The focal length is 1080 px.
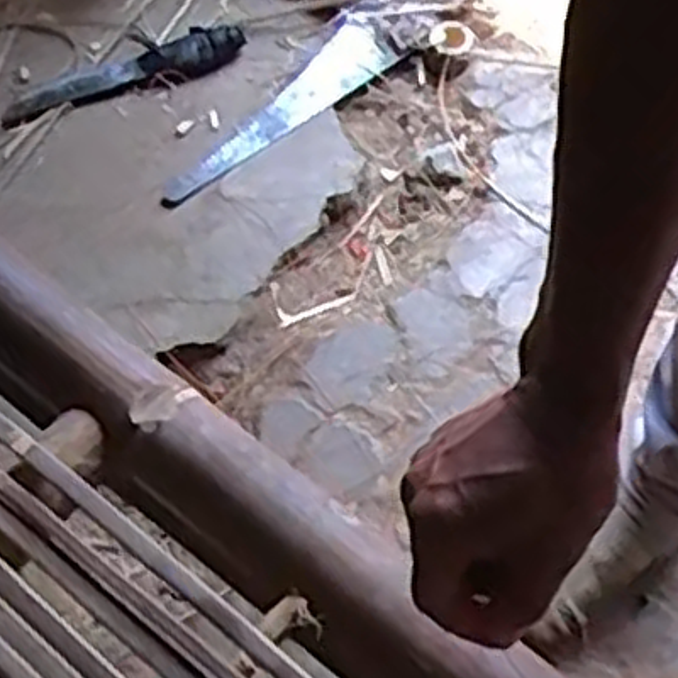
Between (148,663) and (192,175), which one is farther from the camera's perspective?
(192,175)

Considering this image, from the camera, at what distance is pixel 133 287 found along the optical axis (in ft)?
3.688

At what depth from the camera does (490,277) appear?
1.158 metres

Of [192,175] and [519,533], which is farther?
[192,175]

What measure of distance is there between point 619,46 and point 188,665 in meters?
0.416

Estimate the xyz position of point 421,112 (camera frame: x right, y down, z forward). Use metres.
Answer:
(0.100, -0.276, 1.306)

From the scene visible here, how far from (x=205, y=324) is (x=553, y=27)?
61.5cm

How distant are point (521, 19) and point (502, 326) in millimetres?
456

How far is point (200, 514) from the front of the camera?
668 millimetres

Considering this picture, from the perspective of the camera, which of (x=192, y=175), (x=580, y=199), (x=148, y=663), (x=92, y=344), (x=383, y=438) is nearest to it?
(x=580, y=199)

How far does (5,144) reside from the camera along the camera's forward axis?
121.5cm

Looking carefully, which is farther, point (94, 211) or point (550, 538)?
point (94, 211)

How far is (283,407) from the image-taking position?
1.088 meters

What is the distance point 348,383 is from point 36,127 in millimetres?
473

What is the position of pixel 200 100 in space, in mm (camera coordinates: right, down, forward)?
(-162, -279, 1252)

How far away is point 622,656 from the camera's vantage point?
0.964 meters

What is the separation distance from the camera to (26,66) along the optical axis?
50.03 inches

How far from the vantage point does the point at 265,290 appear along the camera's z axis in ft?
3.762

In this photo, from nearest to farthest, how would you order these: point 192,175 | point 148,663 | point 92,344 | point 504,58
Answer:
1. point 148,663
2. point 92,344
3. point 192,175
4. point 504,58

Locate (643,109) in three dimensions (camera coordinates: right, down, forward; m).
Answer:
(0.119, -0.090, 0.420)

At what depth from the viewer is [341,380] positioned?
1.100 m

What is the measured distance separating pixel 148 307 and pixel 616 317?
74.2 cm

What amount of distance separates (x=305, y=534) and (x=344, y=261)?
0.592 metres
